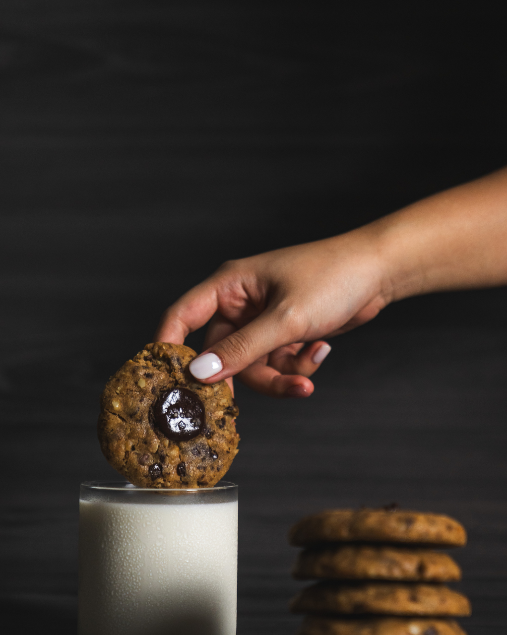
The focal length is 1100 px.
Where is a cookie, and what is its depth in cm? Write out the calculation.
Pixel: (382, 599)
Edges: (294, 598), (470, 603)
Size in the image = sqrt((470 - 294)**2 + (603 - 598)**2) = 176 px
Physical size ~ 8.0 cm
Depth = focal length * physical size / size in the image = 1100 * 8.0 / 176 = 50.0 cm
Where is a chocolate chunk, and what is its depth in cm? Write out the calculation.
Pixel: (178, 414)
Edges: (155, 402), (203, 426)
Size in the image = sqrt((203 - 155)**2 + (426 - 402)**2) = 54 px
Physical size ~ 3.0 cm
Depth = focal length * physical size / size in the image = 1100 * 3.0 / 54 = 61.1 cm
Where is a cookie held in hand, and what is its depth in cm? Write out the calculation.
Pixel: (166, 421)
Edges: (122, 365), (215, 482)
Size in the image = sqrt((215 - 122)**2 + (482 - 365)**2) = 149 px
Physical size ~ 8.3 cm
Depth = focal length * physical size / size in the image = 1100 * 8.3 / 149 = 61.3 cm
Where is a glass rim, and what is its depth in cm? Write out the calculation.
Pixel: (153, 489)
Edges: (81, 485), (237, 488)
Size in the image = sqrt((237 - 81)**2 + (488 - 485)**2) = 156 px
Physical size ~ 8.8 cm
Depth = focal length * physical size / size in the image = 1100 * 8.8 / 156 = 62.1 cm
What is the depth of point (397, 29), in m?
0.903
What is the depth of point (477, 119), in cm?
90.5
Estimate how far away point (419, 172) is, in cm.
91.0
